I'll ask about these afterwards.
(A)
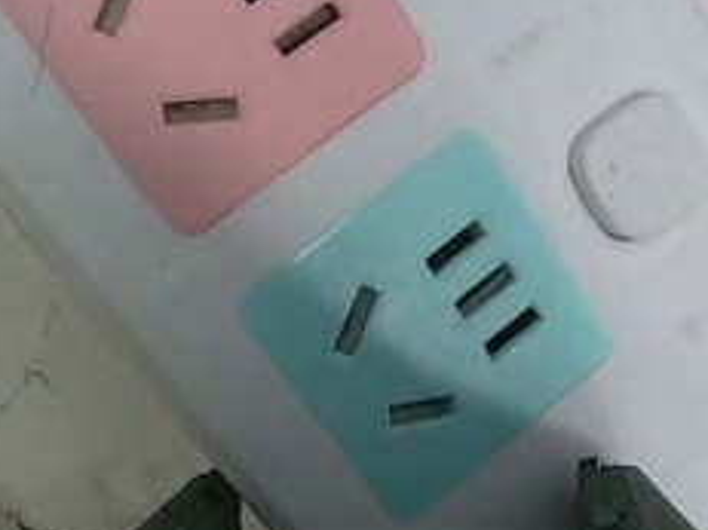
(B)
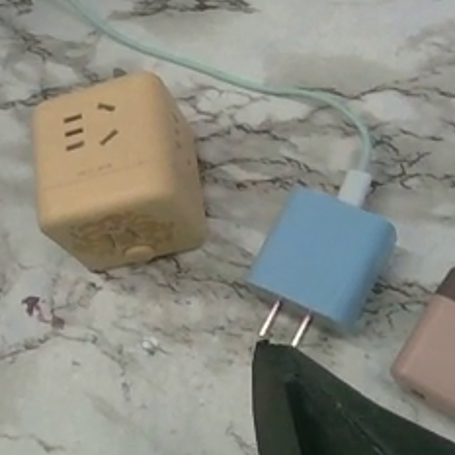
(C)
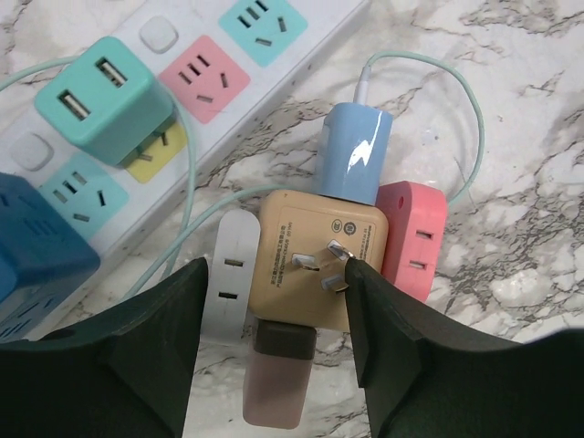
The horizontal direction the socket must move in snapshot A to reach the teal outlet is right.
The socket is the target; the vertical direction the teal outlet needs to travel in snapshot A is up.
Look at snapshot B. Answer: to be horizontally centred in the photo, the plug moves right.
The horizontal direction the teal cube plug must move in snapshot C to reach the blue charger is right.
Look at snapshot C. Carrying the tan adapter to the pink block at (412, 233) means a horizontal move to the right in the frame.
